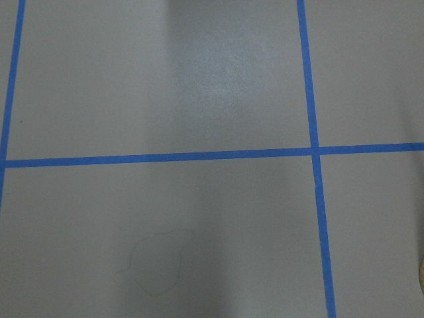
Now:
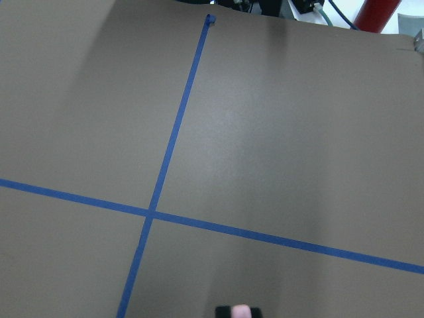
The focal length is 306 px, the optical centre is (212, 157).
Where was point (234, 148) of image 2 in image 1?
[379, 55]
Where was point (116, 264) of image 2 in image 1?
[301, 210]
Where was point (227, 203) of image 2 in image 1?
[394, 118]
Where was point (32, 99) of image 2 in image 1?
[126, 55]
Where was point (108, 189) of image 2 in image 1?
[258, 135]
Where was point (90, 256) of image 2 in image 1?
[269, 208]
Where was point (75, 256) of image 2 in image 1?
[253, 212]
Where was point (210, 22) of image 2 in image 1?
out of view
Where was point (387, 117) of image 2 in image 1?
out of view
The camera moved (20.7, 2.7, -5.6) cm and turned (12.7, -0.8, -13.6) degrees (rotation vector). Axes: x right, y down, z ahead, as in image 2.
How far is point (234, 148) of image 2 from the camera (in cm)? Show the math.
Same point in image 1: (379, 55)
Lens distortion: small
With the camera's turn undone = (379, 55) rotated by (-12.7, 0.8, 13.6) degrees = (390, 166)
Parallax in x = 390 - 234 = 156 px
Pixels from centre = 390 - 212 = 178 px
Depth = (focal length * move right - pixels from centre * move ahead) / parallax = (306 * 20.7 - 178 * (-5.6)) / 156 = (6334.2 - (-996.8)) / 156 = 7331 / 156 = 47.0 cm
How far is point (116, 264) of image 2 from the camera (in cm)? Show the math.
Same point in image 1: (301, 210)
Lens distortion: small
With the camera's turn undone = (301, 210) rotated by (-12.7, 0.8, 13.6) degrees = (288, 306)
Parallax in x = 288 - 116 = 172 px
Pixels from centre = 288 - 212 = 76 px
Depth = (focal length * move right - pixels from centre * move ahead) / parallax = (306 * 20.7 - 76 * (-5.6)) / 172 = (6334.2 - (-425.6)) / 172 = 6759.8 / 172 = 39.3 cm
